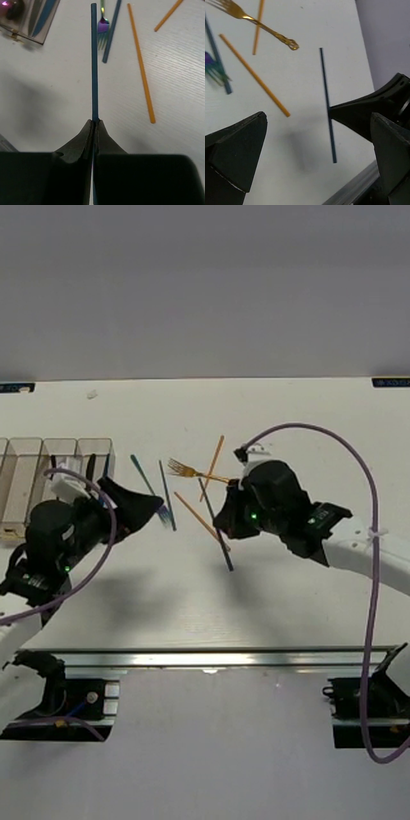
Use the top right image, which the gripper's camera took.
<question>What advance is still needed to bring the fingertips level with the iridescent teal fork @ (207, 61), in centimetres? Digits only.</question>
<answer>12.7</answer>
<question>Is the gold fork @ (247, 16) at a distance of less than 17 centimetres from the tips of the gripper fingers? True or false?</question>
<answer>False.</answer>
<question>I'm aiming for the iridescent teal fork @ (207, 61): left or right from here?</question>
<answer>left</answer>
